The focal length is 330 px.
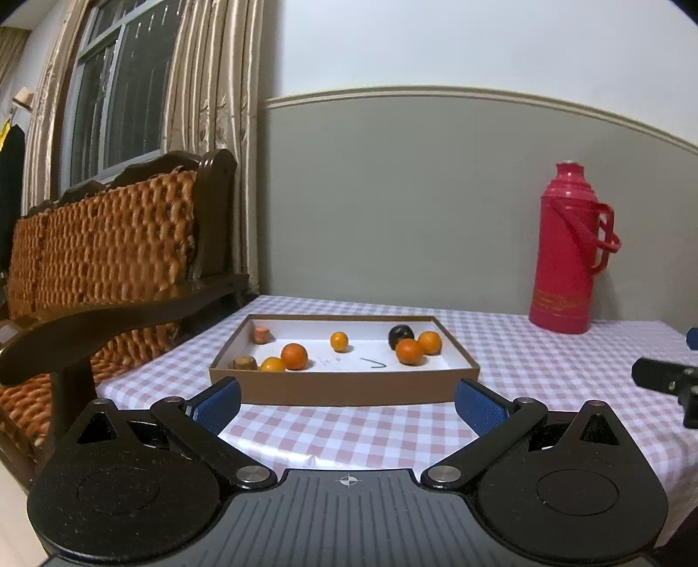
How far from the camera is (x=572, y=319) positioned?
580 millimetres

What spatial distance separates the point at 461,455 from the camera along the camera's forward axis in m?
0.07

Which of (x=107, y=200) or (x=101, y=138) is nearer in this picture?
(x=107, y=200)

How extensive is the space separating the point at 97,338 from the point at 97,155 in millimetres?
1433

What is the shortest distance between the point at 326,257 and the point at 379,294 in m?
0.17

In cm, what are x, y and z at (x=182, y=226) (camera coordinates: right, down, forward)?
(-40.9, -18.1, 71.3)

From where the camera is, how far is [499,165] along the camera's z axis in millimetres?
689

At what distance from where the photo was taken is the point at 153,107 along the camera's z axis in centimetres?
105.3

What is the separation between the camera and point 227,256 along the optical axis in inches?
32.79

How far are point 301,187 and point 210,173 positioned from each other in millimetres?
249

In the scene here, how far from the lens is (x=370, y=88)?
720mm

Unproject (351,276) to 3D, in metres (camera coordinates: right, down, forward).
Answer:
(0.007, -0.062, 0.854)

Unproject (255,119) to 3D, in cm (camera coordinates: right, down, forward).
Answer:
(-25.6, -49.4, 76.9)

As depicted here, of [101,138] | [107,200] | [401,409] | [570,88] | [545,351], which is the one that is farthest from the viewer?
[101,138]

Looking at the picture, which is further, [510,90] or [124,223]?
[124,223]

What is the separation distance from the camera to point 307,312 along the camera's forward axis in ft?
2.39

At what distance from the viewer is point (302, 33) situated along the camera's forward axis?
2.411 feet

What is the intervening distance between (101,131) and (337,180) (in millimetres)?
1305

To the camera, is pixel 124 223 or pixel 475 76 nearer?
pixel 475 76

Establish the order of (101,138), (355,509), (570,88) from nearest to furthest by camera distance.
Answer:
(355,509) < (570,88) < (101,138)

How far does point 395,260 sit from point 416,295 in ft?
0.34

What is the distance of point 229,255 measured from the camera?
0.84 meters

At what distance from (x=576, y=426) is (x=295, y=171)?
2.862 feet
